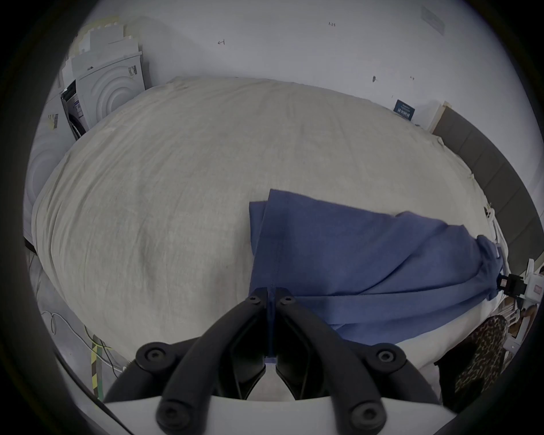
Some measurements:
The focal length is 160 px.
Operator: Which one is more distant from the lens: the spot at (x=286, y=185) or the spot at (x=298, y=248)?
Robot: the spot at (x=286, y=185)
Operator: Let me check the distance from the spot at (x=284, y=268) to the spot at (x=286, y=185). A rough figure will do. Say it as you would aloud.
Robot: ten centimetres
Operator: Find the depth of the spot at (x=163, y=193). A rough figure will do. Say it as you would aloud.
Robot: seventeen centimetres
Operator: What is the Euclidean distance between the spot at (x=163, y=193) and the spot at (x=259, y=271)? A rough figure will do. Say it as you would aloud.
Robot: fifteen centimetres
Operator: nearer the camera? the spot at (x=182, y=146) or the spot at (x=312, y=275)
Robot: the spot at (x=312, y=275)
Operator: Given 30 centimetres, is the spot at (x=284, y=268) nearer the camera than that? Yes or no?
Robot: yes
